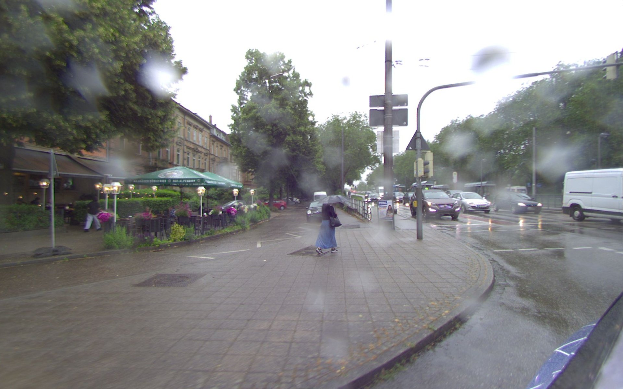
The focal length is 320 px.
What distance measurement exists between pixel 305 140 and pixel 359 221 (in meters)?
20.1

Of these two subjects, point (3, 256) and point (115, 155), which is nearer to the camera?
point (3, 256)

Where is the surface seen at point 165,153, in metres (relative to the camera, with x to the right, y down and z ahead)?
(-16.97, -4.35, 38.63)

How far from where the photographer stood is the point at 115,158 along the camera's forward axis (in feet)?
93.8

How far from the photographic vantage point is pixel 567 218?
16.9 metres

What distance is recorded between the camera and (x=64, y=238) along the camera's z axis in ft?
41.0

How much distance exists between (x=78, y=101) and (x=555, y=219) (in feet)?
72.3

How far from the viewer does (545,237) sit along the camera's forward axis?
1056cm

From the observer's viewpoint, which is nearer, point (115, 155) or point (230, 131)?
point (115, 155)

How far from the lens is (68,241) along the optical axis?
1185 cm

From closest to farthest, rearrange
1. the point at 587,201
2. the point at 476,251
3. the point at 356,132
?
the point at 476,251
the point at 587,201
the point at 356,132

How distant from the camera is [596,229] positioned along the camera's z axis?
1499cm

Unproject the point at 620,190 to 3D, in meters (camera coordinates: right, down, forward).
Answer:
(13.36, -0.01, 13.76)

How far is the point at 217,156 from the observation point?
58.3 m

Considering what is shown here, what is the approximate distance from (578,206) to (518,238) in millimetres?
8937

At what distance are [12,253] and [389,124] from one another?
1407cm

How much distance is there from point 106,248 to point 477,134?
272ft

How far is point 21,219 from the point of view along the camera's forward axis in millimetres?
12422

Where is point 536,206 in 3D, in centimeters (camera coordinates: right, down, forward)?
(1494, 101, 2102)

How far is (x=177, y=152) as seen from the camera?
1645 inches

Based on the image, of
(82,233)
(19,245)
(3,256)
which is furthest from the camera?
(82,233)

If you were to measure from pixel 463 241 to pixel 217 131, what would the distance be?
5516 centimetres

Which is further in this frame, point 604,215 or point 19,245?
point 604,215
